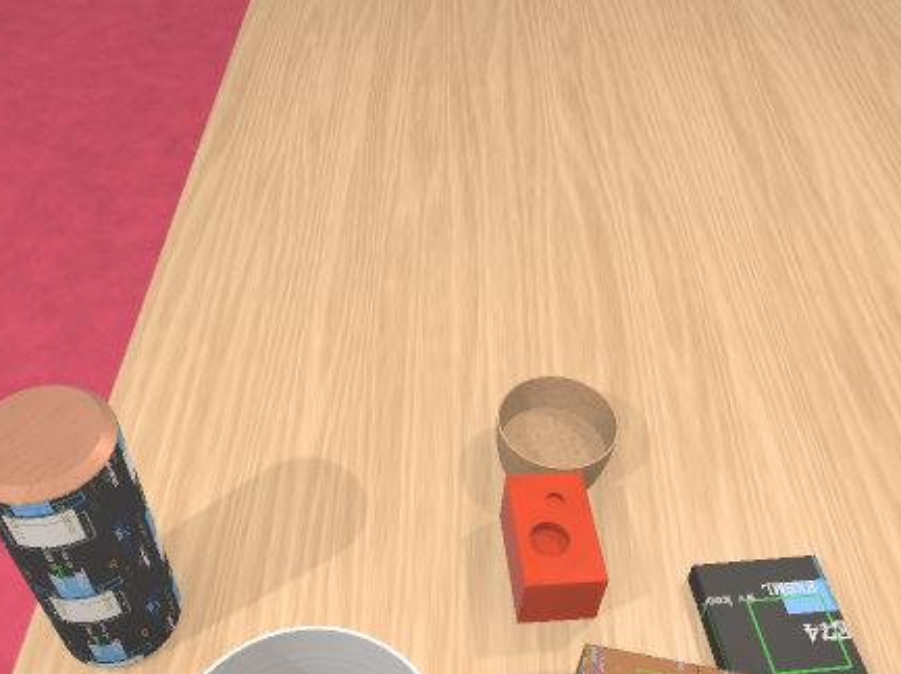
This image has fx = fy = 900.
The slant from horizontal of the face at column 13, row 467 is 0°.
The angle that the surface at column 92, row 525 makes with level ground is 90°.
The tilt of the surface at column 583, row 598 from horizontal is 90°.
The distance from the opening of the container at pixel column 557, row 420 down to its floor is 2 centimetres.
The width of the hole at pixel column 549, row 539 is 2 centimetres.
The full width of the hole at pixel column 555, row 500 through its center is 1 centimetre.
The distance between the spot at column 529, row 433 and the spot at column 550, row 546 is 9 centimetres.
